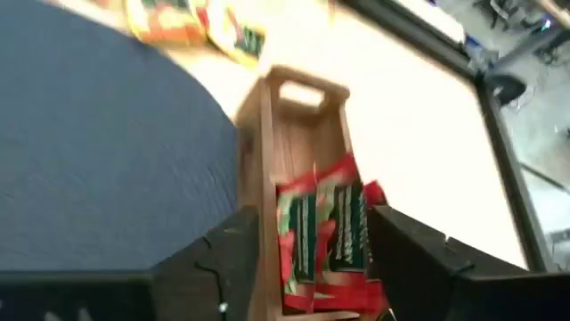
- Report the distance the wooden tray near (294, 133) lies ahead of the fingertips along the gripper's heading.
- roughly 14.7 centimeters
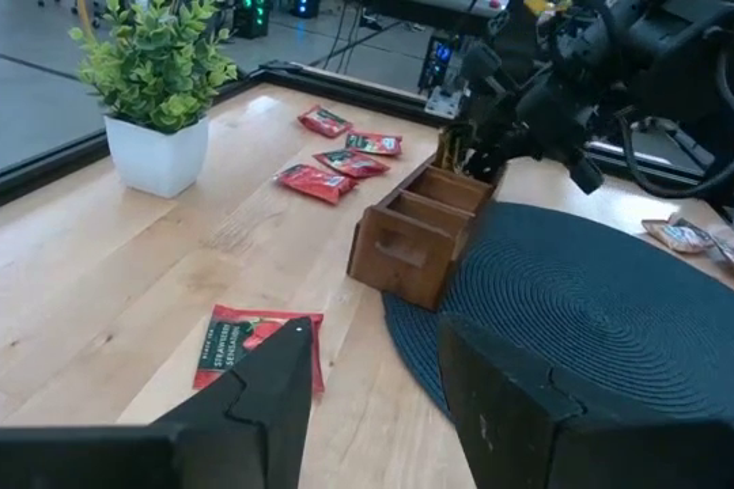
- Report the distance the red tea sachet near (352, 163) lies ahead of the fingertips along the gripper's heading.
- roughly 43.1 centimeters
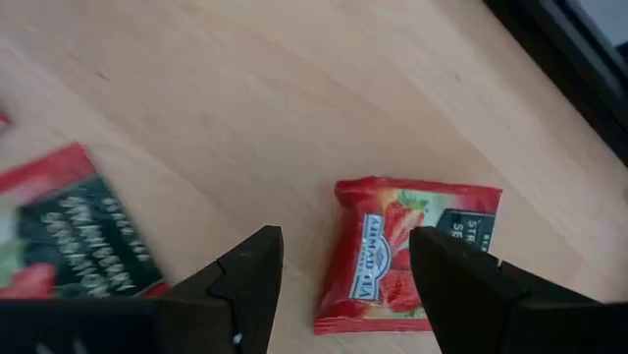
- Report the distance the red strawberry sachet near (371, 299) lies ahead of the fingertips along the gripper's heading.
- roughly 1.7 centimeters
